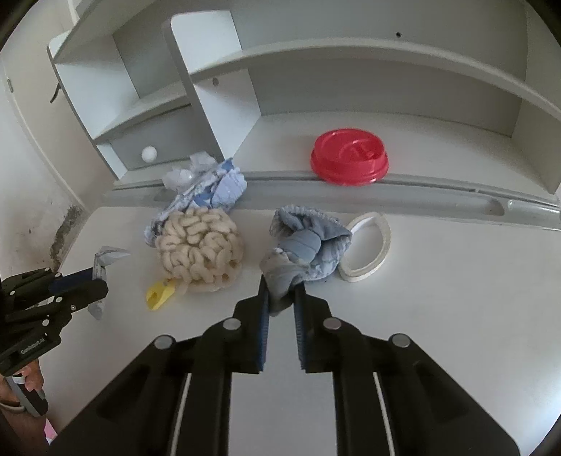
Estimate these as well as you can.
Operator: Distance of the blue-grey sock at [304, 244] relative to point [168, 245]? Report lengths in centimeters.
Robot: 10.0 centimetres.
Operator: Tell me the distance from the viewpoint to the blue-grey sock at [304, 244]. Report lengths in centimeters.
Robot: 12.6 centimetres.
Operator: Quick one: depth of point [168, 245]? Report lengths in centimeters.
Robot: 15.0 centimetres.
